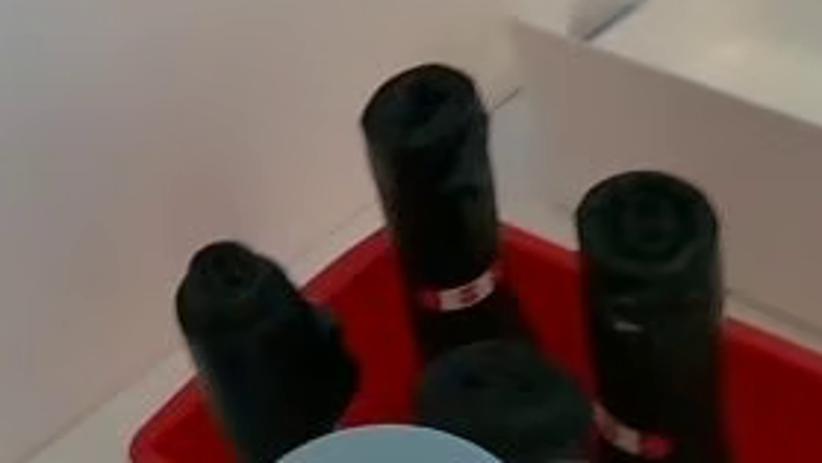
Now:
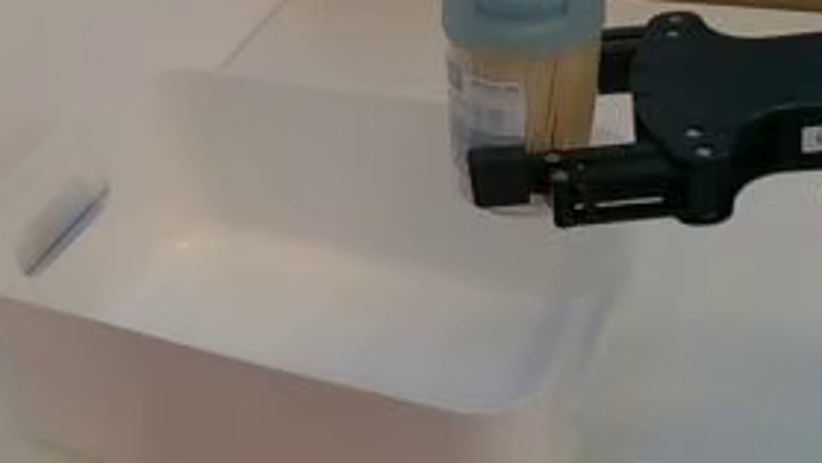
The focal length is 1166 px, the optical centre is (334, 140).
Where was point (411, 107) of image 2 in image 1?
out of view
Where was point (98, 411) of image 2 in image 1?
hidden
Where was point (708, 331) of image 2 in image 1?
out of view
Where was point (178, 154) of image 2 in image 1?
out of view
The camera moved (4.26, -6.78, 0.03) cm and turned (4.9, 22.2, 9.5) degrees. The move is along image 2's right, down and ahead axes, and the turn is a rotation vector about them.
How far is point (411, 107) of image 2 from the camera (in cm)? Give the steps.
Match in image 1: out of view, so can't triangulate
Depth by eye ≈ 60.0 cm
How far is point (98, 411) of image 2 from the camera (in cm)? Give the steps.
Match in image 1: hidden, so can't triangulate
Depth by eye ≈ 53.7 cm
